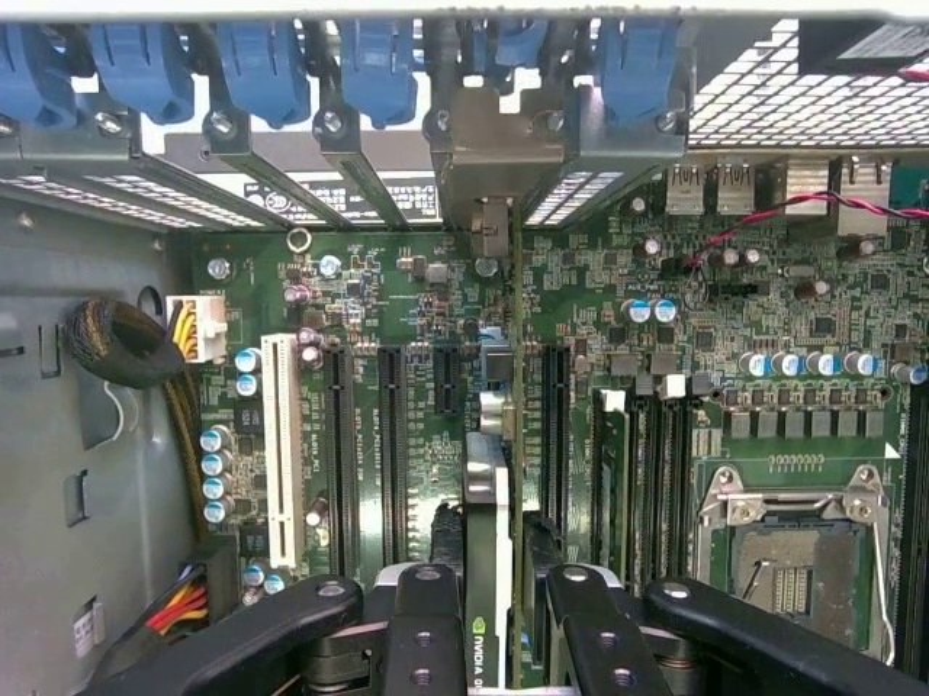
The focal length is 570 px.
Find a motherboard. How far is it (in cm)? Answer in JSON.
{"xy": [701, 421], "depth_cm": 22.0}
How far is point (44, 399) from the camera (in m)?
0.148
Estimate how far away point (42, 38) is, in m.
0.091
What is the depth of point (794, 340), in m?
0.218
